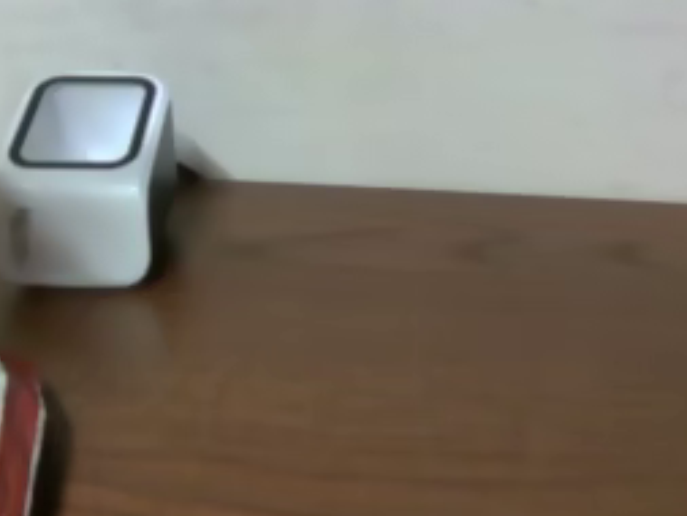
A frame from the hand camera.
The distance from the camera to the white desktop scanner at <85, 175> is 48 cm.
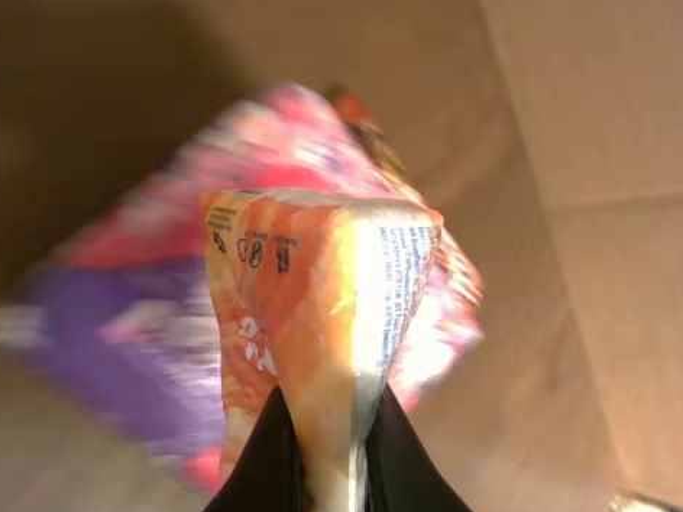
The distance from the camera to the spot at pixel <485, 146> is 41 cm.
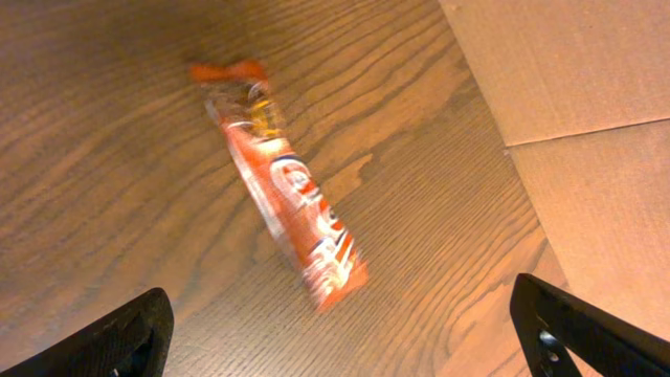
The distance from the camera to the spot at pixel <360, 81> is 29 cm.
